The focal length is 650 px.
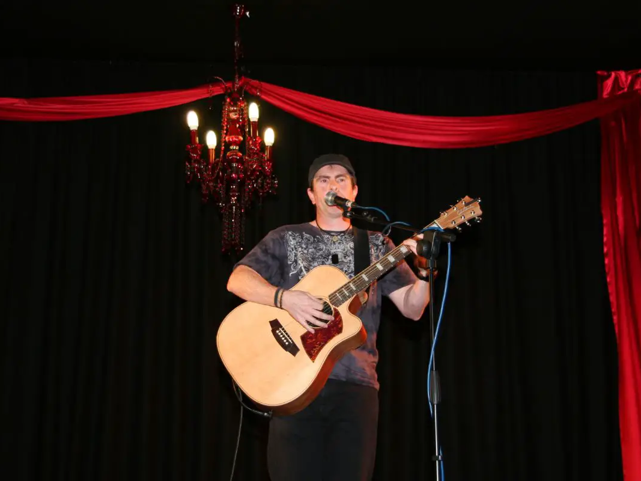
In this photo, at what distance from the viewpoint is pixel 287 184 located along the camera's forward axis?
16.4 ft

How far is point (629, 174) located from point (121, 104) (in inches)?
151

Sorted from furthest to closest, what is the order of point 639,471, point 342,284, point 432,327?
1. point 639,471
2. point 342,284
3. point 432,327

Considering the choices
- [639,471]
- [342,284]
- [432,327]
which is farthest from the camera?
[639,471]

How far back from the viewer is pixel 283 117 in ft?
16.8

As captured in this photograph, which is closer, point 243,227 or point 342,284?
point 342,284

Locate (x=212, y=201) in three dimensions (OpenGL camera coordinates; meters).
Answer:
(-0.81, 0.30, -4.92)

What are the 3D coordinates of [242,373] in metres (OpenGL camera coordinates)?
(-0.33, -0.55, -2.71)

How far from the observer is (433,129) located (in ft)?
15.9

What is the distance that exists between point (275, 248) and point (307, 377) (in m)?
0.66

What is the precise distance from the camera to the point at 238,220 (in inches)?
177

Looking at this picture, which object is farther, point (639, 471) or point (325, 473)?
point (639, 471)

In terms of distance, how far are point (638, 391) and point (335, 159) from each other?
9.80 ft

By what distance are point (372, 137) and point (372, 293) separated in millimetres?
2208

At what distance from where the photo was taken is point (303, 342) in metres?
2.70

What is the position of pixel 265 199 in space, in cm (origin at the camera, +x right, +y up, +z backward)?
(-42, 31, -497)

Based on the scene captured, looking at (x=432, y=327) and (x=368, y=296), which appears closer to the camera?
(x=432, y=327)

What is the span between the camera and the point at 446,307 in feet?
16.2

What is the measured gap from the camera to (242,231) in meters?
4.78

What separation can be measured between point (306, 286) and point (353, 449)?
28.0 inches

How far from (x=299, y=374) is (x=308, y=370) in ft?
0.14

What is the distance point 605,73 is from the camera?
5275 millimetres

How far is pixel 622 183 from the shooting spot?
4959mm
